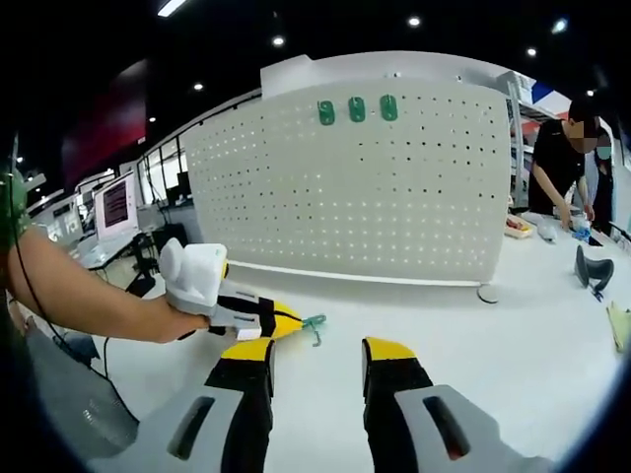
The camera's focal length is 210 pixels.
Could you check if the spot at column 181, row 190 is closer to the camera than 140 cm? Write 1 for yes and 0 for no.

0

